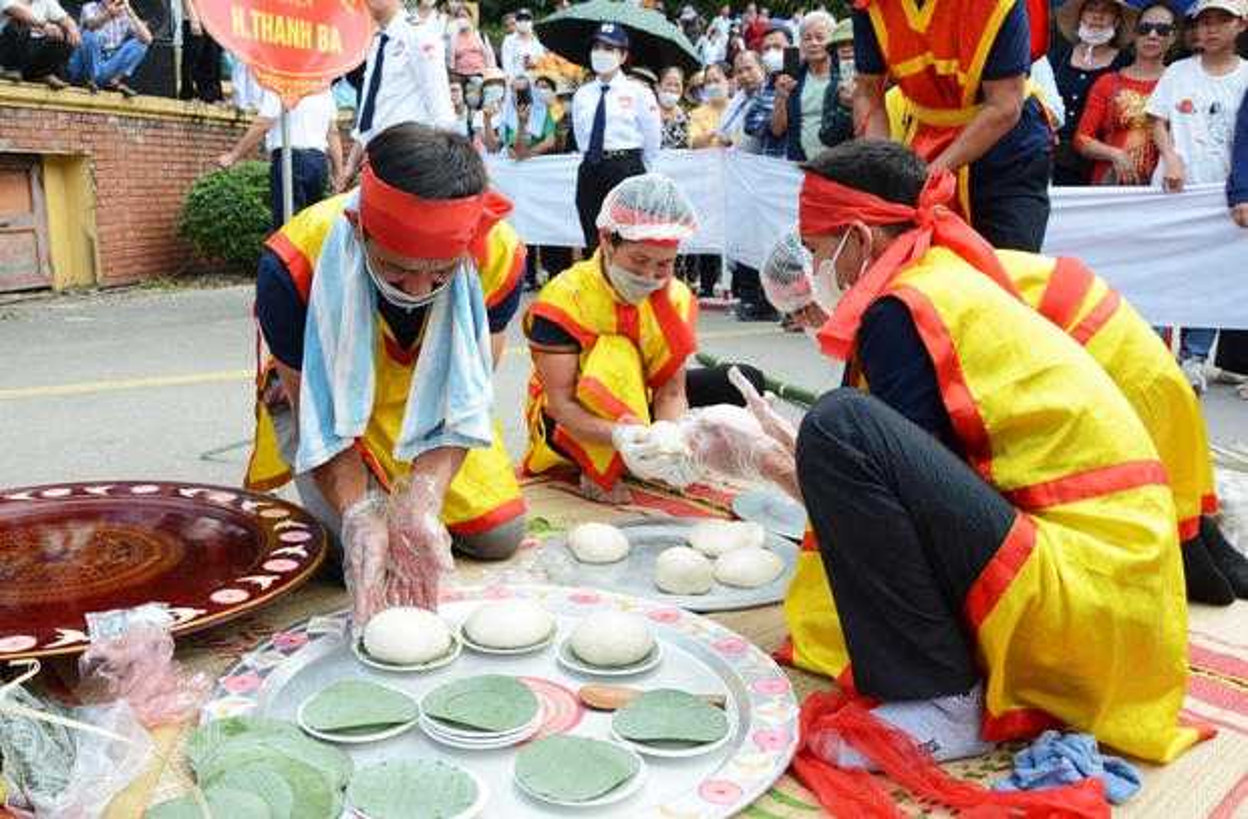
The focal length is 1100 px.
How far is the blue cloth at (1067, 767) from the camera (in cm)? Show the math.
Endpoints: (1012, 759), (1141, 775)
Physical span ~ 21.1 cm
Apparent span = sqrt((1141 - 1012)**2 + (775 - 759)**2) = 130 px
Distance = focal length * physical span / apparent span = 1100 * 21.1 / 130 = 178.5 cm
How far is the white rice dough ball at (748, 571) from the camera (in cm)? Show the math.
Endpoints: (713, 568), (784, 568)
Physical span ~ 17.4 cm
Apparent span = 784 - 713 = 71 px
Distance = focal length * physical span / apparent span = 1100 * 17.4 / 71 = 269.6 cm
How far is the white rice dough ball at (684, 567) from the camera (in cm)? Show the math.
Endpoints: (655, 570), (713, 570)
Physical span ~ 13.9 cm
Apparent span = 713 - 655 = 58 px
Distance = focal length * physical span / apparent span = 1100 * 13.9 / 58 = 263.6 cm
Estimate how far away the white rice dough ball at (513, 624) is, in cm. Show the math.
Endpoints: (462, 625), (553, 625)
Physical span ~ 18.0 cm
Apparent span = 553 - 462 = 91 px
Distance = focal length * physical span / apparent span = 1100 * 18.0 / 91 = 217.6 cm
